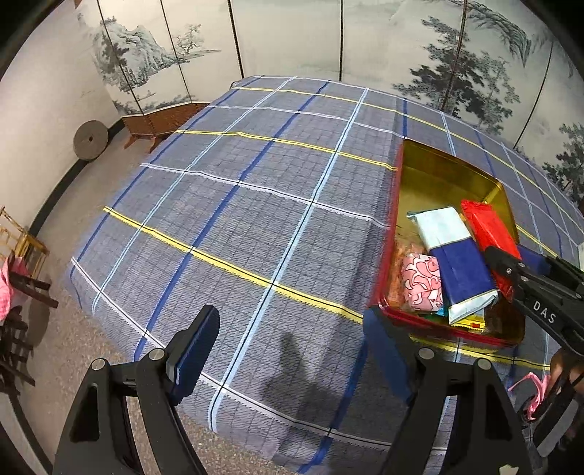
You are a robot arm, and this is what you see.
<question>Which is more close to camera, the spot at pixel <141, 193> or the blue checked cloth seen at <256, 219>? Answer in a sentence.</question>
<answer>Between the spot at pixel <141, 193> and the blue checked cloth seen at <256, 219>, the one closer to the camera is the blue checked cloth seen at <256, 219>.</answer>
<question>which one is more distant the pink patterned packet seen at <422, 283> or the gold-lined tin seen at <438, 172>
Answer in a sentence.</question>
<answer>Between the pink patterned packet seen at <422, 283> and the gold-lined tin seen at <438, 172>, the one lying at greater depth is the gold-lined tin.</answer>
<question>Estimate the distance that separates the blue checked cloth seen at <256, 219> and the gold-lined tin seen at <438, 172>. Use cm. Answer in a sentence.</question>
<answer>As the crow flies, the blue checked cloth seen at <256, 219> to the gold-lined tin seen at <438, 172> is 26.9 cm.</answer>
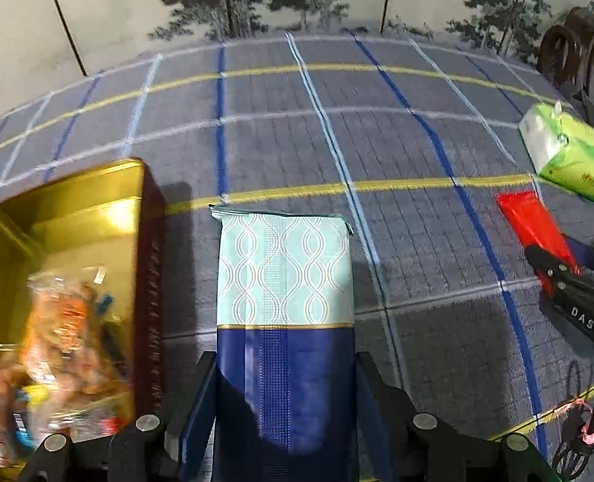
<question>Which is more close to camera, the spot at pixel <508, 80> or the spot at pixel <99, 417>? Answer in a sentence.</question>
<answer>Between the spot at pixel <508, 80> and the spot at pixel <99, 417>, the one closer to the camera is the spot at pixel <99, 417>.</answer>
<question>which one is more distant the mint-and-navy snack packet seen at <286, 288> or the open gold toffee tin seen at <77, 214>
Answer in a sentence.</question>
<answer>Between the mint-and-navy snack packet seen at <286, 288> and the open gold toffee tin seen at <77, 214>, the one lying at greater depth is the open gold toffee tin.</answer>
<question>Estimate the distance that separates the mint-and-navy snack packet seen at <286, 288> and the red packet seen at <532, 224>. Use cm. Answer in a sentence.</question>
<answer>As the crow flies, the mint-and-navy snack packet seen at <286, 288> to the red packet seen at <532, 224> is 24.9 cm.</answer>
